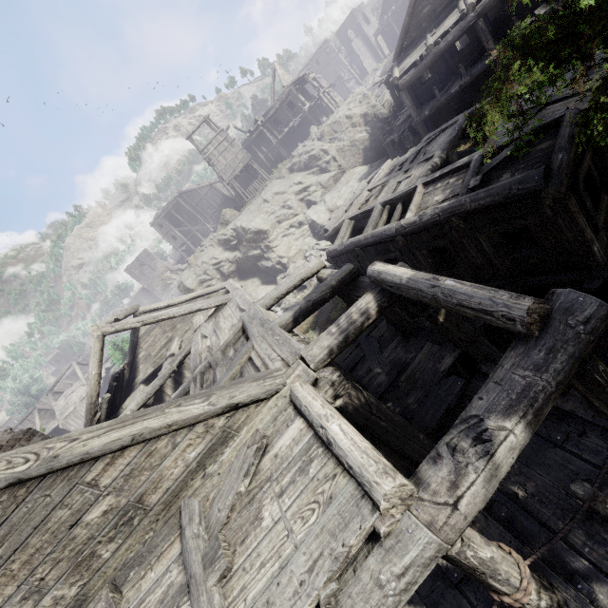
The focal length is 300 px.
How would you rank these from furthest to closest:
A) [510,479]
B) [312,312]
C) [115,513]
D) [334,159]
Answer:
[334,159], [312,312], [510,479], [115,513]

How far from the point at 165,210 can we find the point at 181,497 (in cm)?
5422

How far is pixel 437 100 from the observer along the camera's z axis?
18.2 meters

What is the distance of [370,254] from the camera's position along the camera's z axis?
12.3 m

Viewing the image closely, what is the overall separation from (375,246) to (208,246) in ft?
66.3

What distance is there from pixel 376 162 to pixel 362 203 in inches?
539

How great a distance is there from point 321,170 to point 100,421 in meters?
23.9

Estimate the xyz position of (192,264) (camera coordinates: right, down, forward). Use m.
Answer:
(-10.25, -3.62, 27.92)

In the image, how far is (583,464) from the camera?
4129 millimetres

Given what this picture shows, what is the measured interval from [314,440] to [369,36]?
295 feet

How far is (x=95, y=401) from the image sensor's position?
12.2m

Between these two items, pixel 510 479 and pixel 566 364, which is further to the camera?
pixel 510 479

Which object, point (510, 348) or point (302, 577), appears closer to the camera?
point (302, 577)

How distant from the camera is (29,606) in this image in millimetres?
4047

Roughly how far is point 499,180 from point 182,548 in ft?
33.6

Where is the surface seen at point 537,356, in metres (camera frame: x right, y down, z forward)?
(2.39, 0.54, 3.12)

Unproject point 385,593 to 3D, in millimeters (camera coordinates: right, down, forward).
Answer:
(744, 2650, 2785)

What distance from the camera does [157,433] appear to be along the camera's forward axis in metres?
4.14

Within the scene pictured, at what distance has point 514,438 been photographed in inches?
116

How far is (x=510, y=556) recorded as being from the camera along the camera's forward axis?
132 inches

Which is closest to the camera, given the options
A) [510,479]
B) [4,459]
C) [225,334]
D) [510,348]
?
[510,348]

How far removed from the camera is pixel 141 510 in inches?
169

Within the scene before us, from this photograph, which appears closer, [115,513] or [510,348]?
[510,348]
